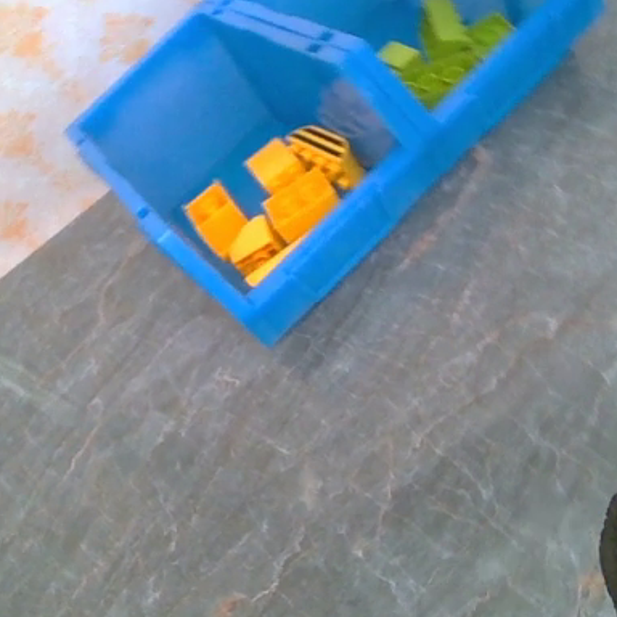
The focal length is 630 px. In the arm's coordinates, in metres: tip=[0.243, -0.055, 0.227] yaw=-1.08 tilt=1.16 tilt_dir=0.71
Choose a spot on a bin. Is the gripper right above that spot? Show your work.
Bin: pixel (269, 312)
Going straight down, the gripper lands: below the picture
Error right in the picture ≈ -0.113 m
Error up in the picture ≈ 0.183 m
Picture right, in the arm's axes = (cos(yaw), sin(yaw)) = (cos(-1.08), sin(-1.08)) = (0.471, -0.882)
Picture up, in the arm's axes = (-sin(yaw), cos(yaw)) = (0.882, 0.471)
Move = error right × picture right + error up × picture up = -0.113 × (0.471, -0.882) + 0.183 × (0.882, 0.471) = (0.108, 0.186) m
Target = tip + move = (0.243, -0.055) + (0.108, 0.186) = (0.351, 0.131) m
Distance to move = √(0.108² + 0.186²) = 0.215 m
Lined up (within 0.02 m)? 0.215 ≥ 0.02, so no
